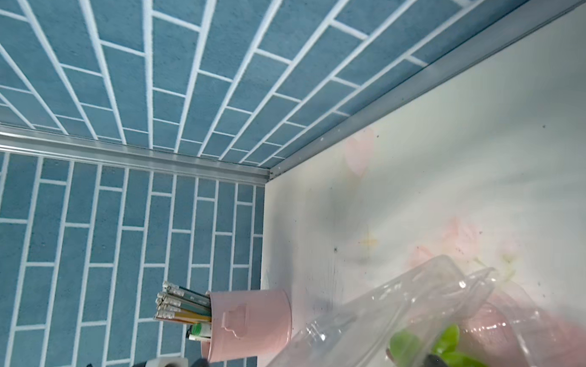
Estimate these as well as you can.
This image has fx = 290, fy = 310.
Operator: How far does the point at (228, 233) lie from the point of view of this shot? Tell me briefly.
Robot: Approximately 612 millimeters.
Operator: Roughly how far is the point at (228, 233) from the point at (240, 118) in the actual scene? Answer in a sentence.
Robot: It's about 282 millimeters.
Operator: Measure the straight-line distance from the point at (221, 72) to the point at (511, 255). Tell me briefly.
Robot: ~286 millimeters
